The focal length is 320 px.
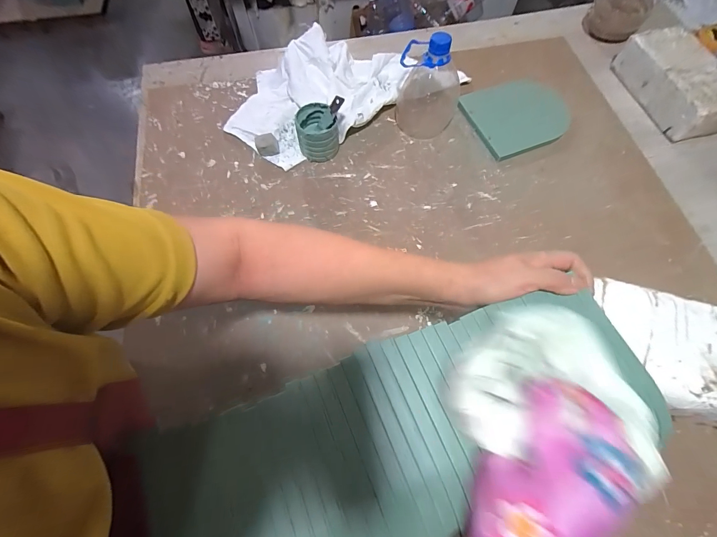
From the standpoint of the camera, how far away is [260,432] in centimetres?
24.7

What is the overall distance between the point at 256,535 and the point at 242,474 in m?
0.04

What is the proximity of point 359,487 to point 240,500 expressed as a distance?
0.09m

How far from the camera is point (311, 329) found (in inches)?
16.95

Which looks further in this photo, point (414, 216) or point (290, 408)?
point (414, 216)

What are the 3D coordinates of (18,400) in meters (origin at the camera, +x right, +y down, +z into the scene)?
(-0.178, 0.069, 0.168)

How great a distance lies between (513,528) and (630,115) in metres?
0.71

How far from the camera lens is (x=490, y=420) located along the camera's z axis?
0.23 metres

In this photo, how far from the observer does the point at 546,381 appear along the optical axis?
9.16 inches

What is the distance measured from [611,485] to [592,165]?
50.2 cm

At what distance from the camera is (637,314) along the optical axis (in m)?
0.33

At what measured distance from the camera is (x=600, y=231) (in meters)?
0.48

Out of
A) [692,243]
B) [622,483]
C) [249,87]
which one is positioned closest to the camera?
[622,483]

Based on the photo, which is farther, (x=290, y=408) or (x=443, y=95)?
(x=443, y=95)

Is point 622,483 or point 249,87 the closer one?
point 622,483

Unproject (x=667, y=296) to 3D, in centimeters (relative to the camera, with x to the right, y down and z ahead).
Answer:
(32.6, 2.9, 33.8)

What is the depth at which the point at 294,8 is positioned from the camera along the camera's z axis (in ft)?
4.42

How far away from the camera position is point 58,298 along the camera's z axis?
0.619 ft

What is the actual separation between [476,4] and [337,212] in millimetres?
1388

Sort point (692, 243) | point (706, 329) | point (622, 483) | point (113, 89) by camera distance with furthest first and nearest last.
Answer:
point (113, 89) > point (692, 243) > point (706, 329) > point (622, 483)

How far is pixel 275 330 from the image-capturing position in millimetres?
428

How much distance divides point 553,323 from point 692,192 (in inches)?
19.12

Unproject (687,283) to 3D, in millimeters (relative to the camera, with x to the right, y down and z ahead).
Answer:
(463, 20, 451)
